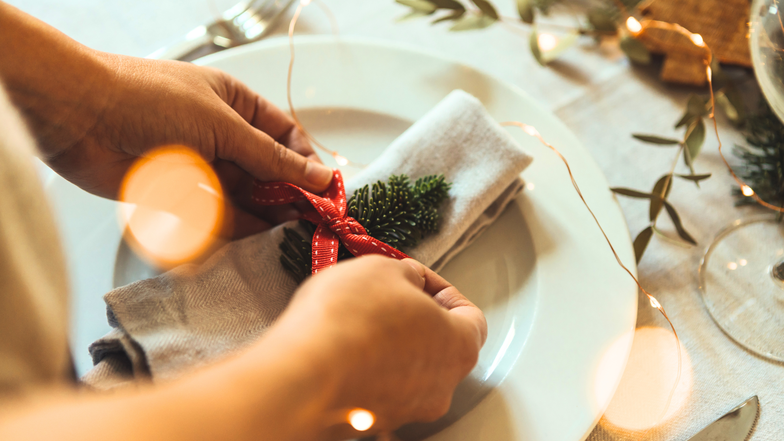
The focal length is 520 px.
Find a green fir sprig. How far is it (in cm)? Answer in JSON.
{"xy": [377, 216], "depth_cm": 24.0}
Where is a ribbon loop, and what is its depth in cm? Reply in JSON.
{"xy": [327, 221], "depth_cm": 23.4}
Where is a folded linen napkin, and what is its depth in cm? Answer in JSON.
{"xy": [258, 275], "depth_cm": 23.7}
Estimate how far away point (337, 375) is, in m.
0.159
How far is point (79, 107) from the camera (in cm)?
22.9
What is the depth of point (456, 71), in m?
0.306
